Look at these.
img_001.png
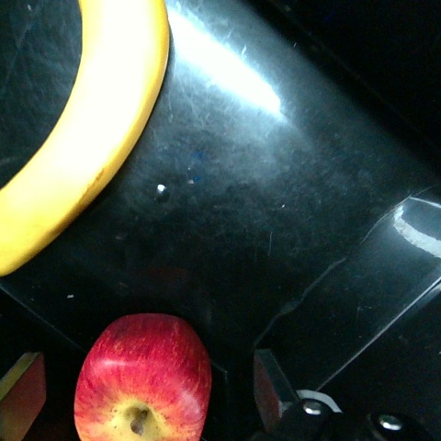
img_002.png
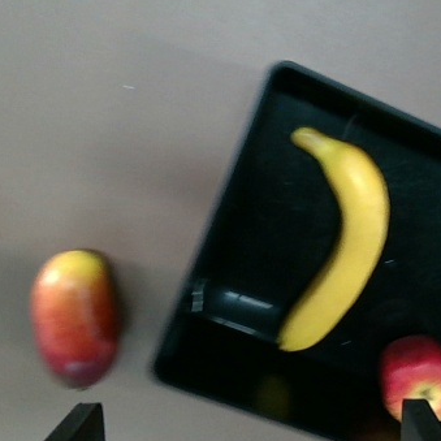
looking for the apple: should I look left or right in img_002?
right
